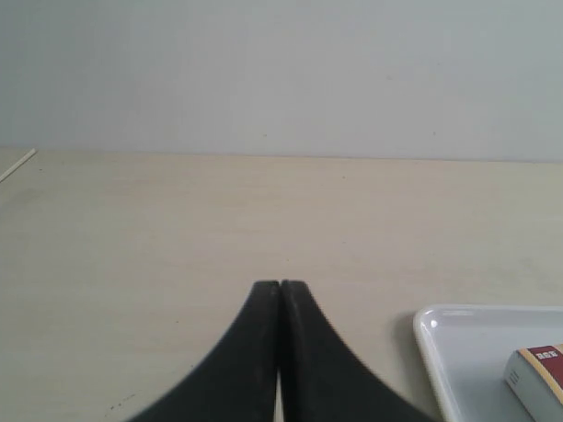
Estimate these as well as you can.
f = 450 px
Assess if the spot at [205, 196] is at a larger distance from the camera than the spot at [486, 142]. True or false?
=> False.
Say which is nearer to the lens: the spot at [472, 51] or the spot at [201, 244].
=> The spot at [201, 244].
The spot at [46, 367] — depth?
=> Approximately 351mm.
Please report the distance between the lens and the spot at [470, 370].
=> Approximately 355mm.
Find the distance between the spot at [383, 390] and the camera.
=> Approximately 72mm.
